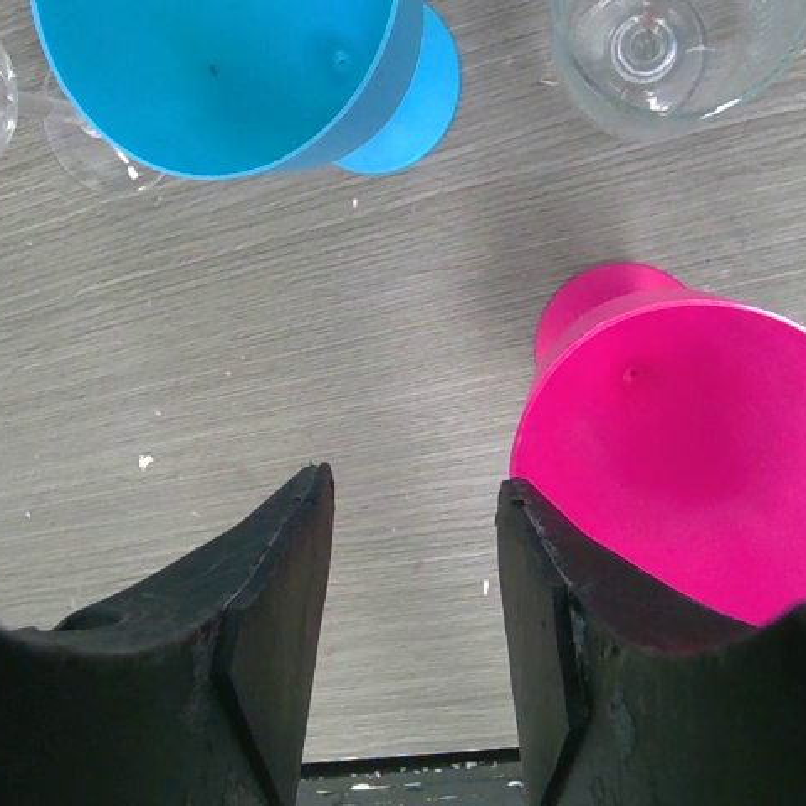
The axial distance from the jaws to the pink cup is 1.2 inches.
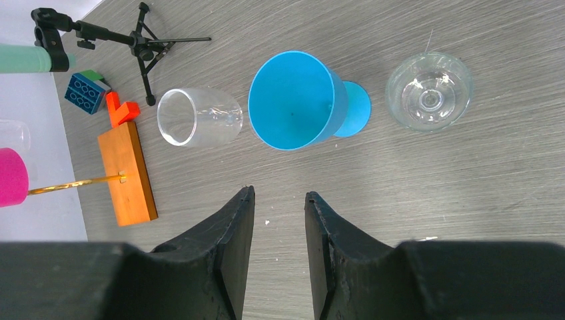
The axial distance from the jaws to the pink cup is 5.7 inches.
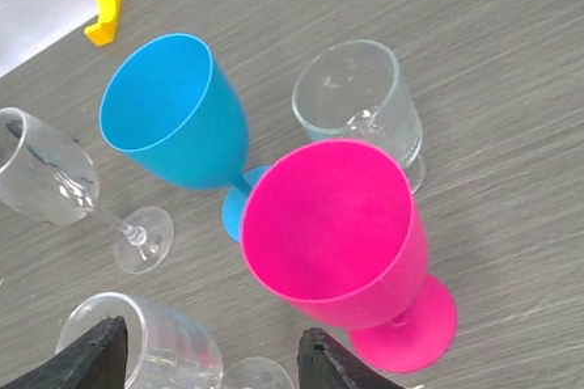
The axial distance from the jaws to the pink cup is 5.4 inches.
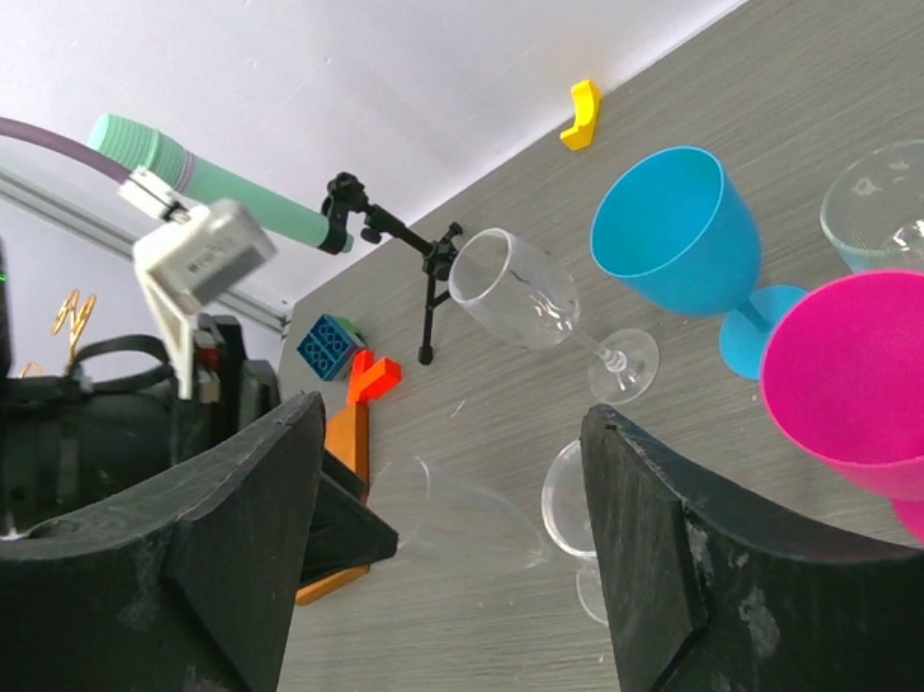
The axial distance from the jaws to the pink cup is 3.6 inches.
